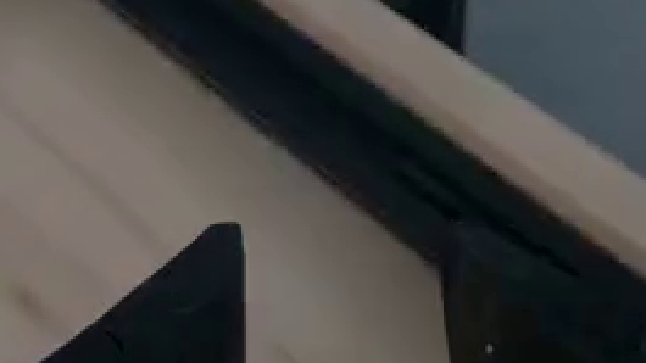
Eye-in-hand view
**Question:** Estimate depth: the spot at pixel x=145, y=159.
**Answer:** 0.180 m

**Question:** Are the camera and the spot at pixel x=449, y=147 separated by more than 0.07 m? (yes/no)
**Answer:** yes

**Question:** dist the spot at pixel x=483, y=332 to the spot at pixel x=93, y=354?
**Answer:** 0.044 m

**Question:** Estimate the camera's range to the spot at pixel x=67, y=154.
**Answer:** 0.183 m

**Question:** Determine whether the spot at pixel x=93, y=354 is positioned farther from the camera than the spot at pixel x=237, y=193. (yes/no)
**Answer:** no

**Question:** Is the spot at pixel x=483, y=332 nearer the camera than the spot at pixel x=235, y=181, or is it the reverse?
**Answer:** the spot at pixel x=483, y=332

